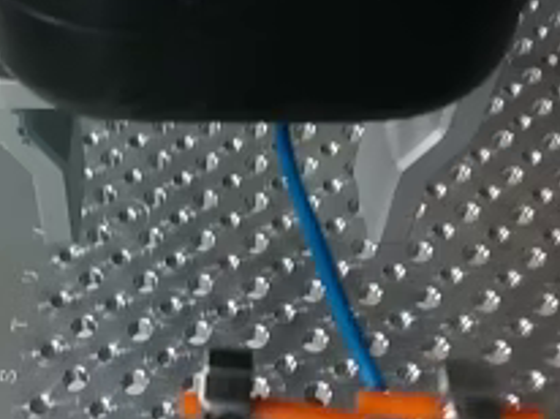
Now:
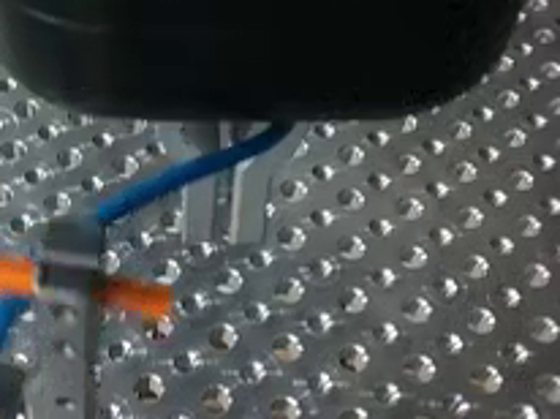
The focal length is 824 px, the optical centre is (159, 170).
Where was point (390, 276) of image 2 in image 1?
[524, 326]
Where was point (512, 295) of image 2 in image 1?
out of view
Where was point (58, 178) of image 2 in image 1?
[197, 261]
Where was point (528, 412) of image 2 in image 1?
out of view
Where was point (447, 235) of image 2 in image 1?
out of view
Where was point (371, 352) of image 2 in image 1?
[521, 402]
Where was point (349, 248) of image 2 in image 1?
[480, 303]
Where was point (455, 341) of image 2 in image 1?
out of view
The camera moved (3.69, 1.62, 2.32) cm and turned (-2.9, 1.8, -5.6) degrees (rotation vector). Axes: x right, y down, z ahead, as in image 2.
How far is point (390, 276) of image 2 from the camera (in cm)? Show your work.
In image 1: (524, 326)
Lens distortion: small
Without the rotation = (524, 326) rotated by (2.9, -1.8, 5.6) degrees = (476, 314)
Disparity in x = 476 - 390 = 86 px
Pixels from centre = 476 - 159 = 317 px
Depth = (focal length * move right - pixels from centre * move ahead) / disparity = (824 * 3.69 - 317 * 2.32) / 86 = (3040.56 - 735.44) / 86 = 2305.12 / 86 = 26.8 cm
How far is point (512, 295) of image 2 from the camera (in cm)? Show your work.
In image 1: out of view, so can't triangulate
Estimated depth ~ 27.1 cm
